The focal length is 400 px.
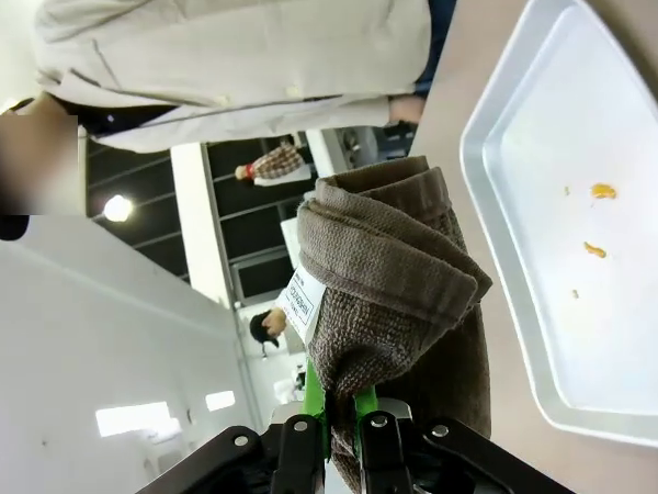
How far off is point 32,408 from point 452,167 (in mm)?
2118

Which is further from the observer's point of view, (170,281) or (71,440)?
(170,281)

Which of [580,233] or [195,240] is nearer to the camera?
[580,233]

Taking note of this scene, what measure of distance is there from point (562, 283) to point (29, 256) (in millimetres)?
2498

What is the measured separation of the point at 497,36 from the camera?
348 mm

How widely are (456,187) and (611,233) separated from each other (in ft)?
1.047

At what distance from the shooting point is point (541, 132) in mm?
334

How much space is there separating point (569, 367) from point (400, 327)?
362 millimetres

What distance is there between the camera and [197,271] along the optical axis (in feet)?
18.505

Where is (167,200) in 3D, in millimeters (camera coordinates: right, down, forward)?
(-2462, -721, 5754)

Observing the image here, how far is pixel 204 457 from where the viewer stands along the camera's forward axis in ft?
0.290

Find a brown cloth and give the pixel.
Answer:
[396,282]

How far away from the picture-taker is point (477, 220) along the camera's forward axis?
535 millimetres

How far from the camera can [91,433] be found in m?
1.905

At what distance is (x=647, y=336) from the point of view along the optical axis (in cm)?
24.2

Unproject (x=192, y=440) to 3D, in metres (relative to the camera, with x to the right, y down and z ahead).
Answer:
(-1.250, 1.767, 3.229)

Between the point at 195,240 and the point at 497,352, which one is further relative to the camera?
the point at 195,240

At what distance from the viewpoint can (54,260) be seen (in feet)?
7.032
